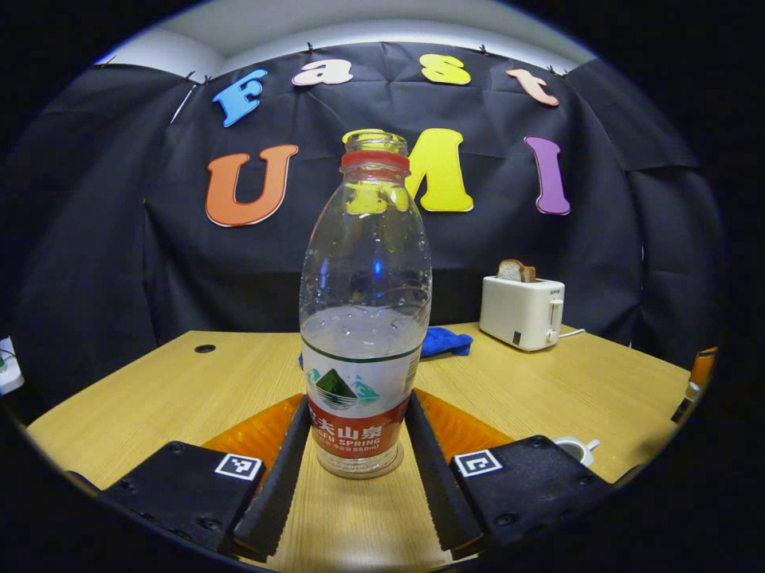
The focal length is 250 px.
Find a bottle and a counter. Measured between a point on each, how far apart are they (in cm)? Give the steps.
Bottle: at (366, 318), depth ~ 8.8 cm
Counter: at (186, 390), depth ~ 30.0 cm
Difference across the image ~ 31.6 cm
Depth difference = 30.0 - 8.8 = 21.2 cm
Distance = sqrt(difference across the image**2 + depth difference**2) = sqrt(31.6**2 + 21.2**2) = 38.1 cm
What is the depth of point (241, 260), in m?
0.613
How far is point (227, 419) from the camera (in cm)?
25.0
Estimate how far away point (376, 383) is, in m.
0.094
